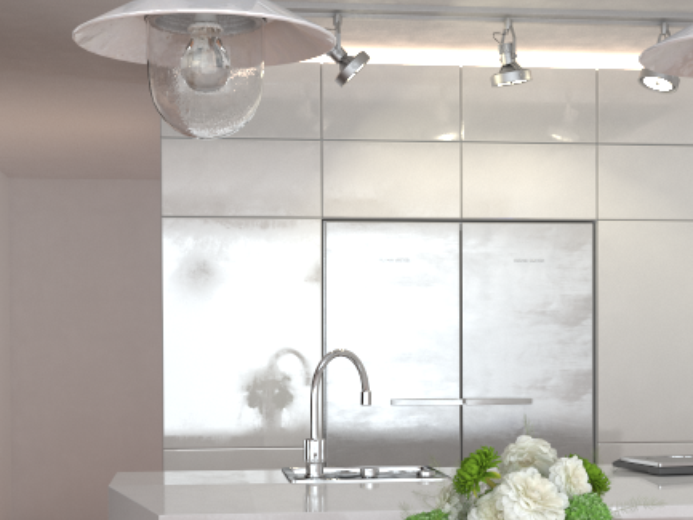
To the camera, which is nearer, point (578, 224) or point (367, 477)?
point (367, 477)

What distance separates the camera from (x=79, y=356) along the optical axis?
1009 centimetres

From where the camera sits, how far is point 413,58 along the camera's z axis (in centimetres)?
592

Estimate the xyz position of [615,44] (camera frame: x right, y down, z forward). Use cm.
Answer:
(107, -85, 570)

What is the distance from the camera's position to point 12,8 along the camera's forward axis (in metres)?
5.13

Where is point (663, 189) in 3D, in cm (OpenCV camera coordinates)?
(130, -29, 585)

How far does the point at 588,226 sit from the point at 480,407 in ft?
2.83

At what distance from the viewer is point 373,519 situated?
3731 mm

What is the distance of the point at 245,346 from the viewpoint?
5635 mm

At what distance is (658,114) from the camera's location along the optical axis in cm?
587

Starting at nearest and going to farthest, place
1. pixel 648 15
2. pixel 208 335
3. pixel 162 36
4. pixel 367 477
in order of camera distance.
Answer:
1. pixel 162 36
2. pixel 367 477
3. pixel 648 15
4. pixel 208 335

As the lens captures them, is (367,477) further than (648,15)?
No

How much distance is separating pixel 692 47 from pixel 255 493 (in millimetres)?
2179

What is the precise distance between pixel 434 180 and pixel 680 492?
2.07m

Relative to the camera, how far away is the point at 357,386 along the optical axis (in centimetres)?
568

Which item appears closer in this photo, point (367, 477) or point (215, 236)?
point (367, 477)

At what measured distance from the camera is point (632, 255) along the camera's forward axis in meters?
5.82

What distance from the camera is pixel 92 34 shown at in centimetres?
206

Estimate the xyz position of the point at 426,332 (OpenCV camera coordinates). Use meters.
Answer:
(0.32, 0.29, 5.73)

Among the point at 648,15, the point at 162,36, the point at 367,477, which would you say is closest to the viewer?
the point at 162,36

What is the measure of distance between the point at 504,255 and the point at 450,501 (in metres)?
3.80

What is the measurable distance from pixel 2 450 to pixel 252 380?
4455 mm

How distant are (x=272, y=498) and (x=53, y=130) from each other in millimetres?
4449
